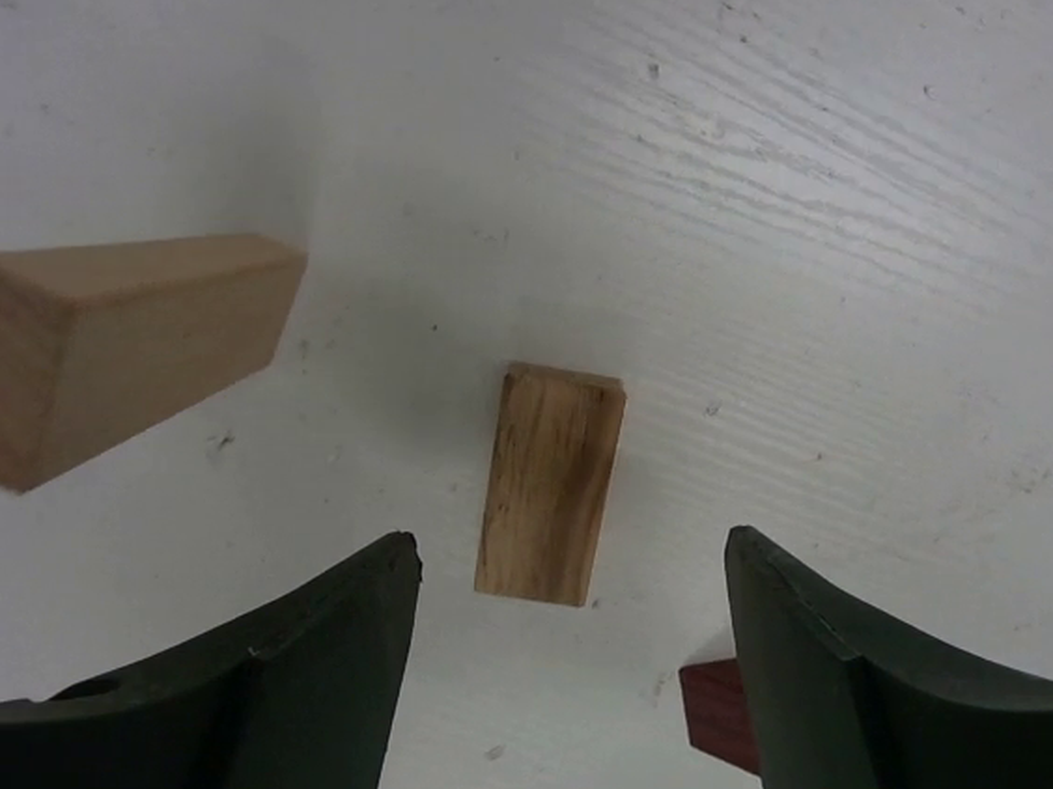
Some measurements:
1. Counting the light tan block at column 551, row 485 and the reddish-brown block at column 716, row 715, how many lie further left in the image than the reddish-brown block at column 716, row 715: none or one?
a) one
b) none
a
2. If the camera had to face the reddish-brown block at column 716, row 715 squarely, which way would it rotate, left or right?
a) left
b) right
b
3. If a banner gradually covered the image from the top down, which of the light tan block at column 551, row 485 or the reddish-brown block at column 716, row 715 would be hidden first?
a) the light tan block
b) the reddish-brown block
a
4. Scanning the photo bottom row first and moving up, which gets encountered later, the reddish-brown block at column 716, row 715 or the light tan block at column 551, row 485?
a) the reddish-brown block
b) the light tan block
b
